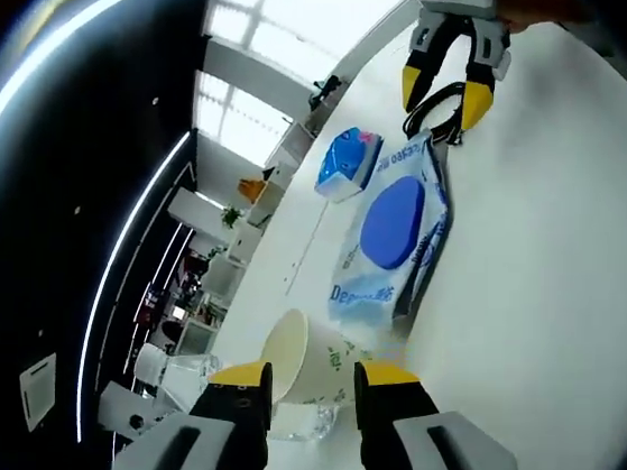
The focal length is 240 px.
Camera distance of the spot at pixel column 283, row 398? [mm] Leave out the unit.
121
Is the spot at pixel column 307, row 118 more distant from the camera than 1000 millimeters?
Yes.
What distance is the spot at pixel column 162, row 256 from the camera at? [mm] Leave out the unit.
4429
Where along the depth axis is the spot at pixel column 329, row 390, counting from the camera? [mm] Leave out the unit.
132
What's the distance from my viewpoint to the spot at pixel column 452, row 270? [mm] Leave out the unit.
165
